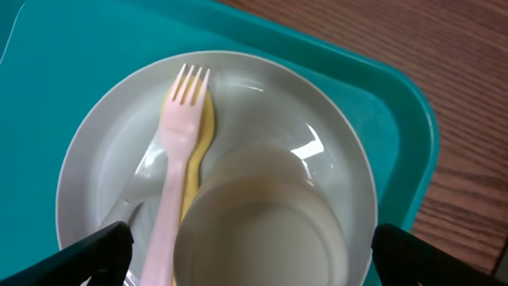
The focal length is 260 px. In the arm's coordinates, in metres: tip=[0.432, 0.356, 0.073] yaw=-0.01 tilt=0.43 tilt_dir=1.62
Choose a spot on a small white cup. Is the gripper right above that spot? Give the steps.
Small white cup: pixel (266, 202)
Where the gripper would land: (251, 236)
Offset right in the picture ≈ 0.005 m
Offset up in the picture ≈ 0.016 m
Picture right, in the arm's axes = (cos(yaw), sin(yaw)) = (cos(-0.01), sin(-0.01)) = (1.000, -0.010)
Picture up, in the arm's axes = (-sin(yaw), cos(yaw)) = (0.010, 1.000)
Move = offset right * picture right + offset up * picture up = 0.005 * (1.000, -0.010) + 0.016 * (0.010, 1.000) = (0.005, 0.016) m
Goal = tip + move = (0.432, 0.356) + (0.005, 0.016) = (0.437, 0.372) m
Distance to move = sqrt(0.005^2 + 0.016^2) = 0.017 m
Lined up (within 0.02 m)? 0.017 < 0.02, so yes
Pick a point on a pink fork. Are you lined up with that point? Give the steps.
Pink fork: pixel (178, 151)
Where the gripper would land: (251, 236)
Offset right in the picture ≈ -0.044 m
Offset up in the picture ≈ 0.030 m
Picture right, in the arm's axes = (cos(yaw), sin(yaw)) = (cos(-0.01), sin(-0.01)) = (1.000, -0.010)
Picture up, in the arm's axes = (-sin(yaw), cos(yaw)) = (0.010, 1.000)
Move = offset right * picture right + offset up * picture up = -0.044 * (1.000, -0.010) + 0.030 * (0.010, 1.000) = (-0.044, 0.030) m
Goal = tip + move = (0.432, 0.356) + (-0.044, 0.030) = (0.388, 0.386) m
Distance to move = sqrt((-0.044)^2 + 0.030^2) = 0.053 m
Lined up (within 0.02 m)? 0.053 >= 0.02, so no
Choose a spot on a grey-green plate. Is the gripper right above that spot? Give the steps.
Grey-green plate: pixel (107, 143)
Where the gripper would land: (251, 236)
Offset right in the picture ≈ -0.093 m
Offset up in the picture ≈ 0.034 m
Picture right, in the arm's axes = (cos(yaw), sin(yaw)) = (cos(-0.01), sin(-0.01)) = (1.000, -0.010)
Picture up, in the arm's axes = (-sin(yaw), cos(yaw)) = (0.010, 1.000)
Move = offset right * picture right + offset up * picture up = -0.093 * (1.000, -0.010) + 0.034 * (0.010, 1.000) = (-0.093, 0.035) m
Goal = tip + move = (0.432, 0.356) + (-0.093, 0.035) = (0.339, 0.391) m
Distance to move = sqrt((-0.093)^2 + 0.035^2) = 0.099 m
Lined up (within 0.02 m)? 0.099 >= 0.02, so no
